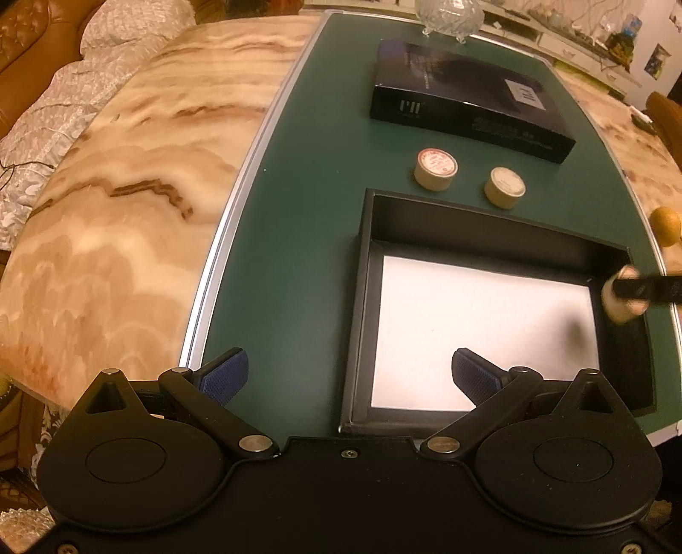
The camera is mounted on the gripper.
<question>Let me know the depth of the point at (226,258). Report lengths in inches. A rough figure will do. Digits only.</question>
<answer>10</answer>
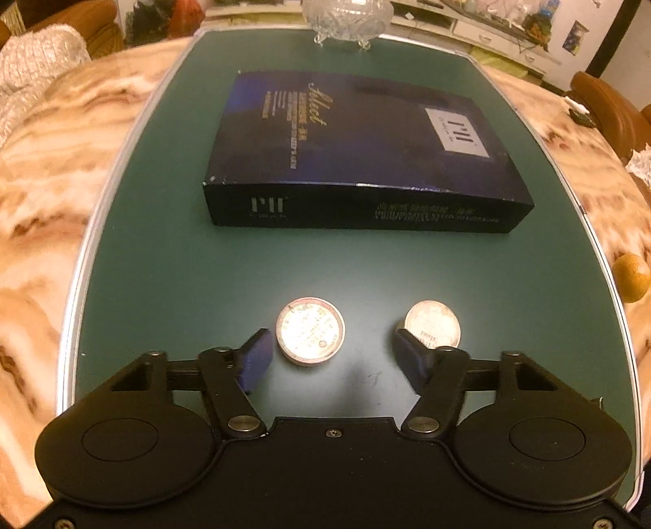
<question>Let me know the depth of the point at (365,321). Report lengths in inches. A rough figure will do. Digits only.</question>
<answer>8</answer>
